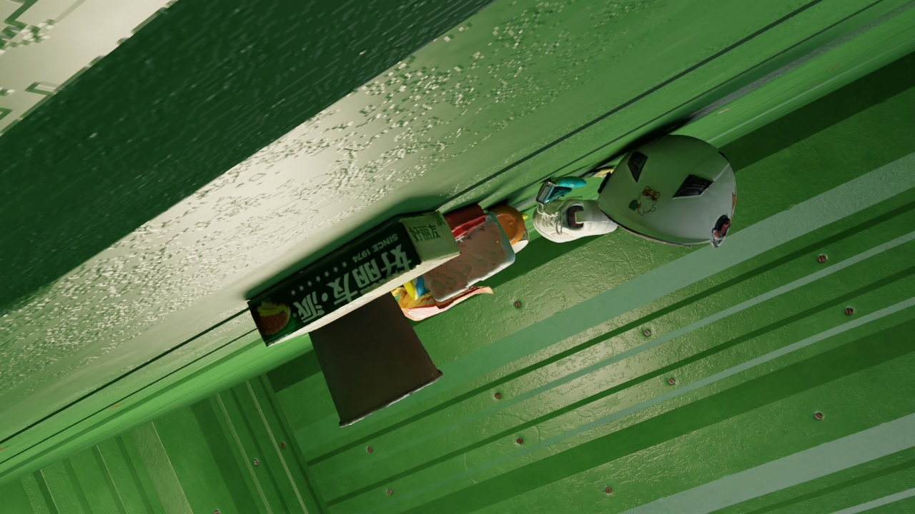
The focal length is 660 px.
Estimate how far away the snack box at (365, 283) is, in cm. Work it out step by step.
Opposite edges: (255, 326), (448, 224)
Actual size across the line of sight ≈ 26.0 cm
Apparent size = √((448 − 255)² + (326 − 224)²) = 218 px
Depth = focal length × actual size ÷ apparent size = 660 × 26.0 ÷ 218 = 78.7 cm
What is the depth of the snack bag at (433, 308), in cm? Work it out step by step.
Opposite edges: (393, 294), (493, 292)
Actual size across the line of sight ≈ 20.0 cm
Apparent size = √((493 − 393)² + (294 − 292)²) = 100 px
Depth = focal length × actual size ÷ apparent size = 660 × 20.0 ÷ 100 = 132.0 cm
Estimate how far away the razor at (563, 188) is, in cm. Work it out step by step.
Opposite edges: (535, 201), (583, 178)
Actual size across the line of sight ≈ 8.5 cm
Apparent size = √((583 − 535)² + (201 − 178)²) = 53 px
Depth = focal length × actual size ÷ apparent size = 660 × 8.5 ÷ 53 = 105.8 cm
